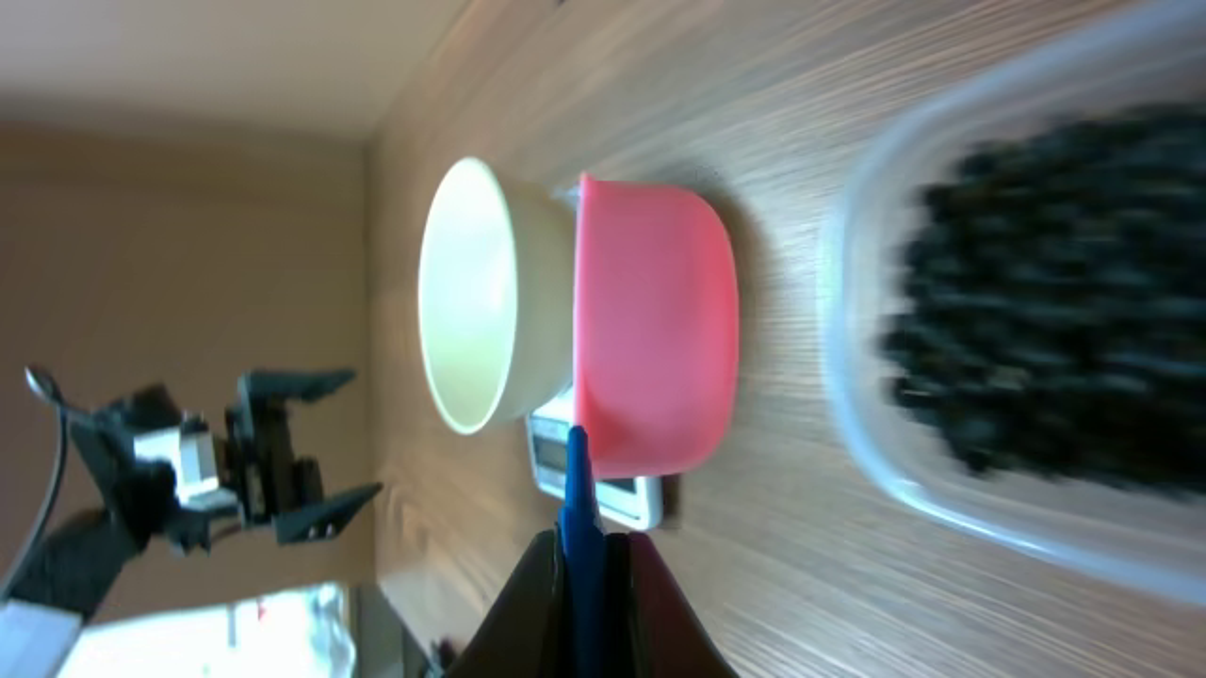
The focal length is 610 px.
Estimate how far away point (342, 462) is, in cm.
106.9
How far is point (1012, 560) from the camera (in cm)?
21.2
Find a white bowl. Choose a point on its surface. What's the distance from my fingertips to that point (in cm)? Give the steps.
Where the fingertips would meet: at (595, 562), depth: about 9.5 cm
White bowl: at (492, 307), depth: about 46.2 cm
Ahead = object depth - fingertip depth = 46.2 - 9.5 = 36.7 cm
Right of the fingertips: about -7.8 cm
Down from the fingertips: about -5.7 cm
Straight-line distance = sqrt(ahead^2 + right^2 + down^2) = sqrt(36.7^2 + (-7.8)^2 + (-5.7)^2) = 38.0 cm
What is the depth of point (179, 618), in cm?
97.7
